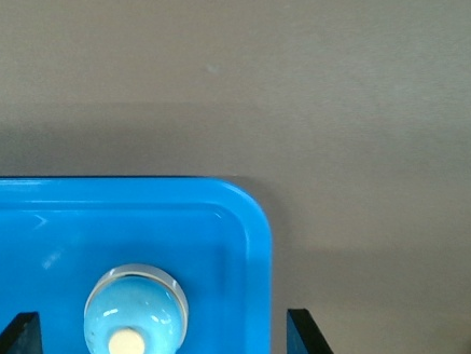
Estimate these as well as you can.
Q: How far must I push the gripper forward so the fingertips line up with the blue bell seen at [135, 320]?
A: 6.1 centimeters.
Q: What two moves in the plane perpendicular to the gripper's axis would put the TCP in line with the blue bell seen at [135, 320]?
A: 1.9 centimeters left and 3.2 centimeters down.
